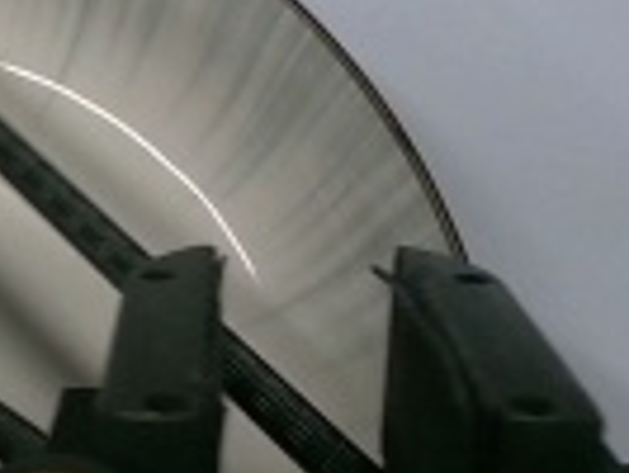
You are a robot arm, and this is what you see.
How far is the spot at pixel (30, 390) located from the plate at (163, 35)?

About 2.0 in.

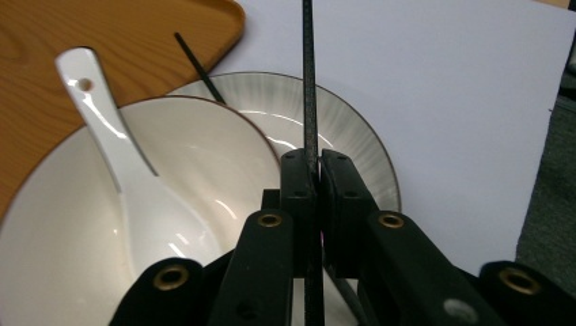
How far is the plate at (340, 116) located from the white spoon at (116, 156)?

About 4.9 in.

